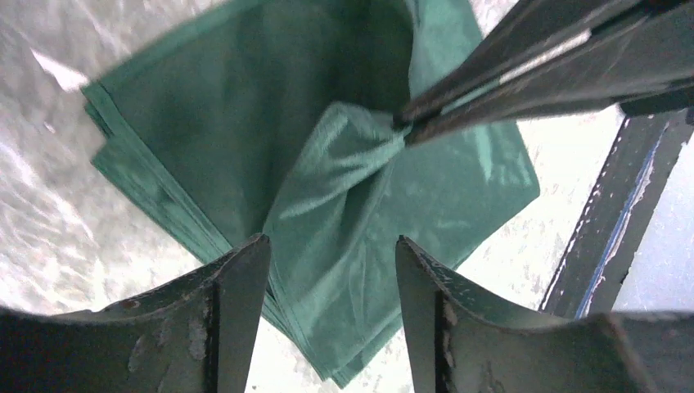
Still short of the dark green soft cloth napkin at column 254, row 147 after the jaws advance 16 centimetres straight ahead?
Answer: No
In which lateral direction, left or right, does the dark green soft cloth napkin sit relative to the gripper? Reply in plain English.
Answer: It's left for the dark green soft cloth napkin.
